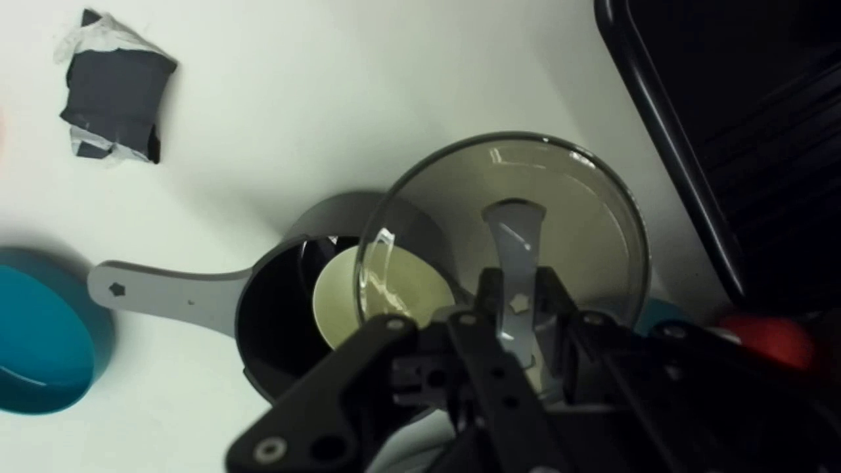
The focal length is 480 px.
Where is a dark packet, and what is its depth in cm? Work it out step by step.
Position in the image: (119, 92)
Opposite edges: (65, 79), (164, 98)
Size in the image = √((164 − 65)² + (98 − 79)²) = 101 px
Real size ≈ 5.4 cm
Distance from the camera = focal length × real size / size in the image = 480 × 5.4 / 101 = 25.7 cm
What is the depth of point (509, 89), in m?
0.26
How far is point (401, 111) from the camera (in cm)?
26.8
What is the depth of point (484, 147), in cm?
17.7
